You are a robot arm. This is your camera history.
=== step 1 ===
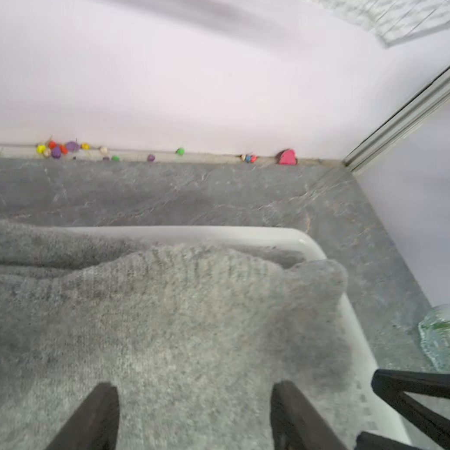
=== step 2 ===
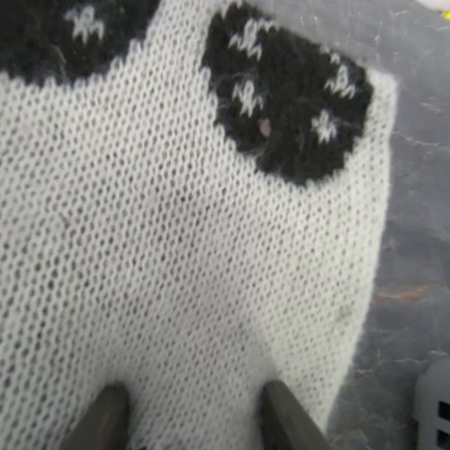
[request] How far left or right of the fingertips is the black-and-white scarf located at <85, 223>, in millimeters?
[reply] 30 mm to the left
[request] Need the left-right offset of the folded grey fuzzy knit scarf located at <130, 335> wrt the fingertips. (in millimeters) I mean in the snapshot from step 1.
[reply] 35 mm to the left
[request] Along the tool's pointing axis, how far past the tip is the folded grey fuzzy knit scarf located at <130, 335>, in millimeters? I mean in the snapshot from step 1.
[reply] 71 mm
